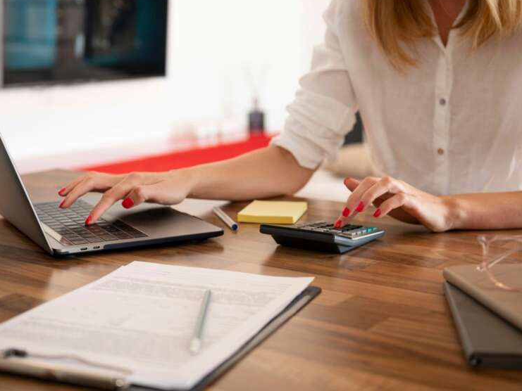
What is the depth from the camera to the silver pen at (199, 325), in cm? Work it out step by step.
Edge pixels: (208, 289), (194, 353)
Actual size across the line of sight: about 6.1 cm
Apparent size = sqrt((208 - 194)^2 + (353 - 289)^2) = 66 px
Focal length: about 830 px
Depth = focal length * actual size / apparent size = 830 * 6.1 / 66 = 76.7 cm
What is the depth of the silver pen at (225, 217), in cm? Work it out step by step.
Edge pixels: (213, 208), (237, 230)
Actual size across the line of sight: about 5.3 cm
Apparent size = sqrt((237 - 213)^2 + (230 - 208)^2) = 33 px
Depth = focal length * actual size / apparent size = 830 * 5.3 / 33 = 133.3 cm
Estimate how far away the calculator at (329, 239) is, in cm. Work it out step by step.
Edge pixels: (259, 225), (381, 237)
Actual size across the line of sight: about 16.7 cm
Apparent size = sqrt((381 - 259)^2 + (237 - 225)^2) = 123 px
Depth = focal length * actual size / apparent size = 830 * 16.7 / 123 = 112.7 cm
